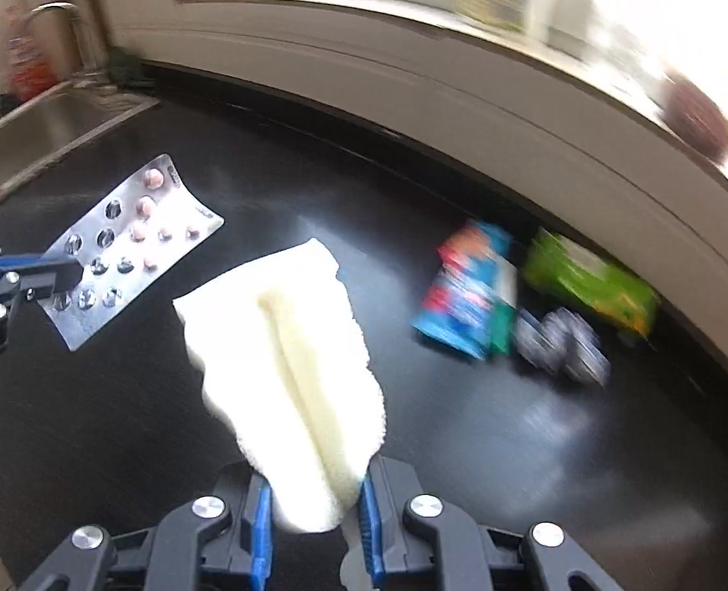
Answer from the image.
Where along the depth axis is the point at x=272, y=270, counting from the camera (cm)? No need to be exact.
Approx. 11 centimetres
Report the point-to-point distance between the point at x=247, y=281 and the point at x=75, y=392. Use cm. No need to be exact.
Approx. 23 centimetres
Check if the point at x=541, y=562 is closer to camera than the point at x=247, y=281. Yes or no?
Yes
